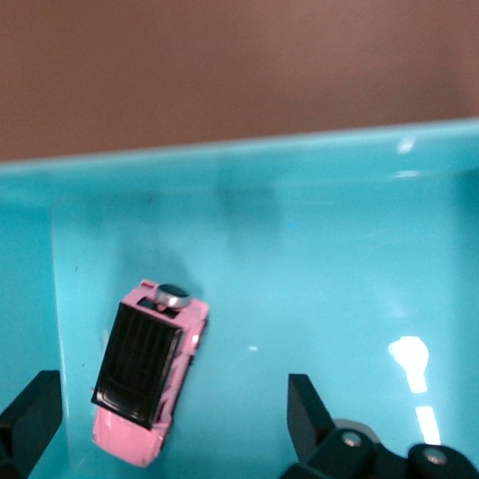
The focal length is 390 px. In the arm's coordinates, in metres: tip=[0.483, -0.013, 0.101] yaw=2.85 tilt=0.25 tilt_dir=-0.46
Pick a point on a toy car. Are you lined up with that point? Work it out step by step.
Toy car: pixel (159, 323)
Spot straight below the gripper: (222, 318)
Error right in the picture: about -0.025 m
Error up in the picture: about 0.009 m
Picture right, in the arm's axes = (cos(yaw), sin(yaw)) = (cos(2.85), sin(2.85)) = (-0.958, 0.287)
Picture up, in the arm's axes = (-sin(yaw), cos(yaw)) = (-0.287, -0.958)
Move = error right * picture right + error up * picture up = -0.025 * (-0.958, 0.287) + 0.009 * (-0.287, -0.958) = (0.021, -0.016) m
Target = tip + move = (0.483, -0.013) + (0.021, -0.016) = (0.504, -0.029) m
Distance to move = sqrt(0.021^2 + (-0.016)^2) = 0.026 m
Lined up (within 0.02 m)? 0.026 >= 0.02, so no
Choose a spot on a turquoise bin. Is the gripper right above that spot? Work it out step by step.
Turquoise bin: pixel (350, 256)
Spot straight below the gripper: (222, 318)
Error right in the picture: about 0.082 m
Error up in the picture: about 0.042 m
Picture right, in the arm's axes = (cos(yaw), sin(yaw)) = (cos(2.85), sin(2.85)) = (-0.958, 0.287)
Picture up, in the arm's axes = (-sin(yaw), cos(yaw)) = (-0.287, -0.958)
Move = error right * picture right + error up * picture up = 0.082 * (-0.958, 0.287) + 0.042 * (-0.287, -0.958) = (-0.091, -0.017) m
Target = tip + move = (0.483, -0.013) + (-0.091, -0.017) = (0.392, -0.030) m
Distance to move = sqrt((-0.091)^2 + (-0.017)^2) = 0.093 m
Lined up (within 0.02 m)? 0.093 >= 0.02, so no
